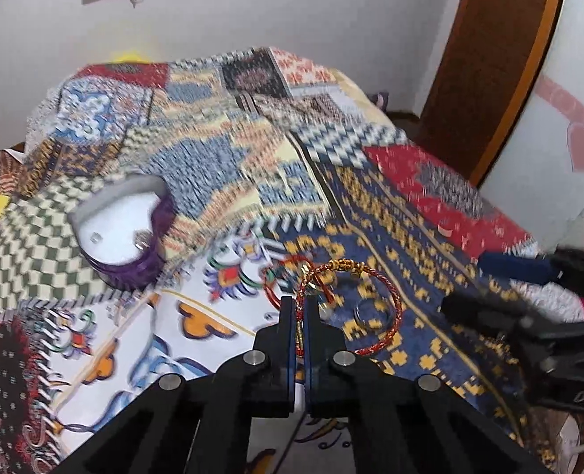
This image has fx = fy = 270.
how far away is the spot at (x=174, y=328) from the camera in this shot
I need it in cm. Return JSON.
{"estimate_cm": 13.7}
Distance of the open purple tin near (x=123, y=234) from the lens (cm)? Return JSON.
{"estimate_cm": 19.1}
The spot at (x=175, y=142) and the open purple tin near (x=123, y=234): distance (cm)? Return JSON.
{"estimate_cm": 15.4}
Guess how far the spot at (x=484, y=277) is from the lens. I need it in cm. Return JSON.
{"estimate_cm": 17.8}
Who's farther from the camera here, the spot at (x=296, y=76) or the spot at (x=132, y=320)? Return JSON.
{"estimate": "spot at (x=296, y=76)"}
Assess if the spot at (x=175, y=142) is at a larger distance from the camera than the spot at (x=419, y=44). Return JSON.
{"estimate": false}
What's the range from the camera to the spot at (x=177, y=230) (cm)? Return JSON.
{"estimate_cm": 22.4}
